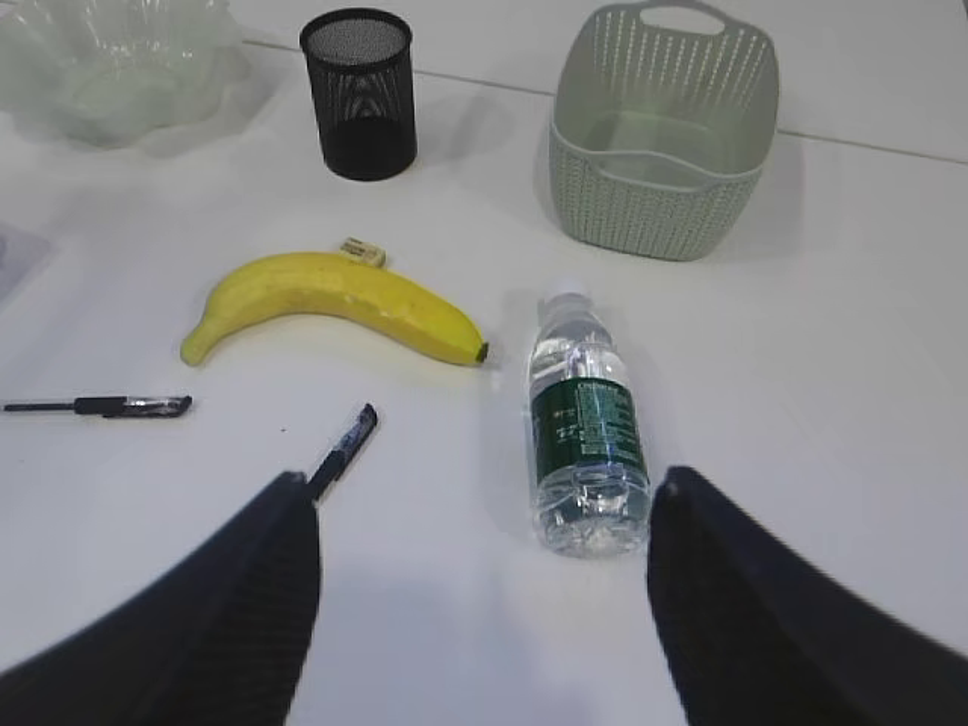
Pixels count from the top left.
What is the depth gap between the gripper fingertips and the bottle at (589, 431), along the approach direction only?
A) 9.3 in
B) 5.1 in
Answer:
A)
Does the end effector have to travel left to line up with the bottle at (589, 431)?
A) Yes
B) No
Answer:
B)
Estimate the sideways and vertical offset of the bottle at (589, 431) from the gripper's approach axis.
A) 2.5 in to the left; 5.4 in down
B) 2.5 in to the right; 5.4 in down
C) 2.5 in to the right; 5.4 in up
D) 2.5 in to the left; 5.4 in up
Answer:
B)
